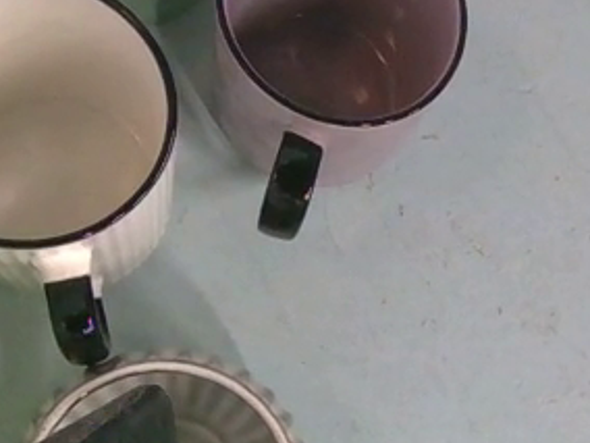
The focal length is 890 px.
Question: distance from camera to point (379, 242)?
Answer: 390 mm

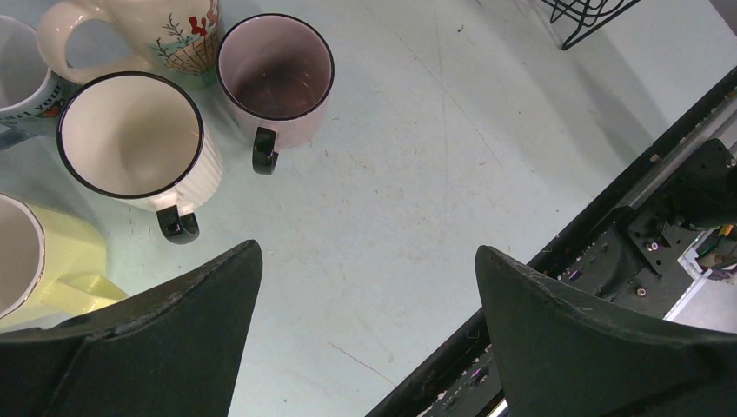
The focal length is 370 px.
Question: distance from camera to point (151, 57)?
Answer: 287 mm

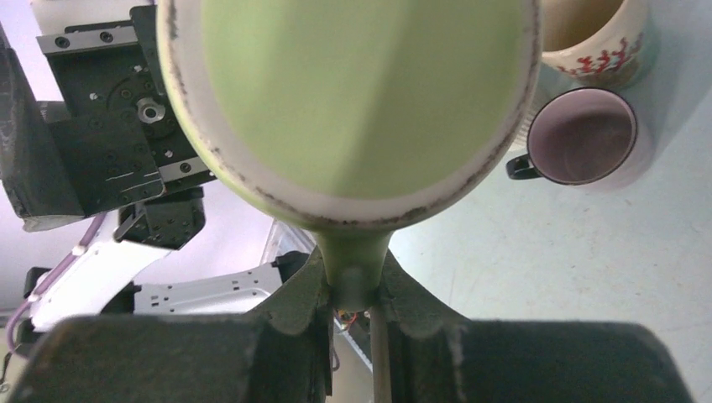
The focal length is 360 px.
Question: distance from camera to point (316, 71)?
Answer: 75 mm

